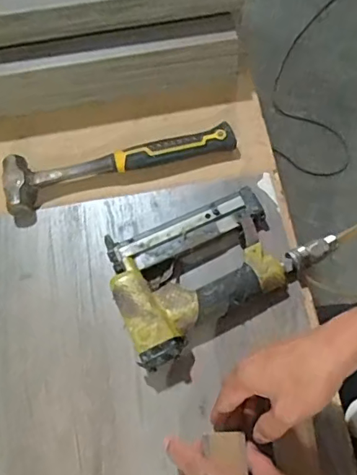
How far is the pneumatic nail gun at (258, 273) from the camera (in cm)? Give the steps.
Opposite edges: (120, 314), (335, 235)
True span parallel to the image plane ~ 24.8 cm
Span in pixels = sqrt((335 - 120)**2 + (314 - 235)**2) = 229 px
Focal length ~ 500 px
Depth = focal length * true span / span in pixels = 500 * 24.8 / 229 = 54.1 cm
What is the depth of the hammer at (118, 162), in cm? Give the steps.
Opposite edges: (1, 182), (236, 147)
True span parallel to the image plane ~ 28.5 cm
Span in pixels = sqrt((236 - 1)**2 + (182 - 147)**2) = 238 px
Depth = focal length * true span / span in pixels = 500 * 28.5 / 238 = 59.9 cm
